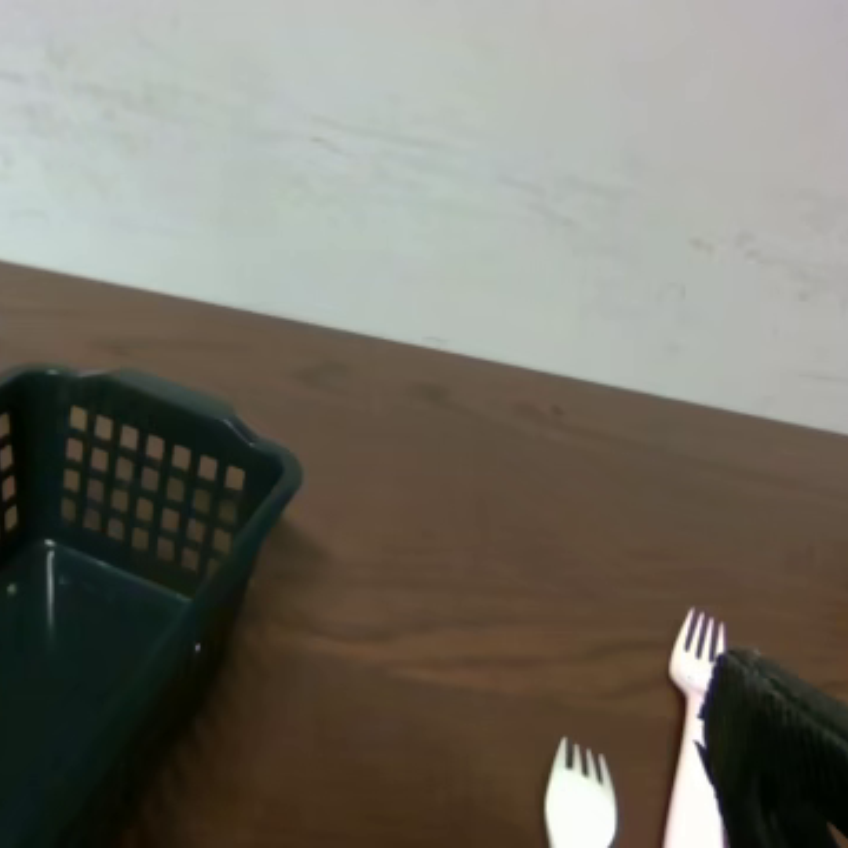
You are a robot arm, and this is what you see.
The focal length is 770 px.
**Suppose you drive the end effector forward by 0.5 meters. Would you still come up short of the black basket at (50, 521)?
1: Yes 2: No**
2: No

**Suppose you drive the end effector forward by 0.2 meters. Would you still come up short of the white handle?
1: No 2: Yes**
1: No

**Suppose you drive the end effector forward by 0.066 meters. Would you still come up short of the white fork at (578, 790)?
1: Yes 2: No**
1: Yes

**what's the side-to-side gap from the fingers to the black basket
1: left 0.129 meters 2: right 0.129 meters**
1: left 0.129 meters

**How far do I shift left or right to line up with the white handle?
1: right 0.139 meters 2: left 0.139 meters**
1: right 0.139 meters

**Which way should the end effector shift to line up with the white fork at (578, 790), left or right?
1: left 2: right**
2: right

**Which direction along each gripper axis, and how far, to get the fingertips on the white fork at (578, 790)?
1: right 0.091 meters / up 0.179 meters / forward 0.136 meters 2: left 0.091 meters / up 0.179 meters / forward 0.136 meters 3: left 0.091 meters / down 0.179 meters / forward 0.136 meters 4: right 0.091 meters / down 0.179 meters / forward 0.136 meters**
4: right 0.091 meters / down 0.179 meters / forward 0.136 meters

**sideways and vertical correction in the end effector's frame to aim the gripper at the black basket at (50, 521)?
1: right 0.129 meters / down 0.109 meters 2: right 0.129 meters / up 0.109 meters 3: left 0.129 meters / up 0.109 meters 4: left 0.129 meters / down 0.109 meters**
4: left 0.129 meters / down 0.109 meters

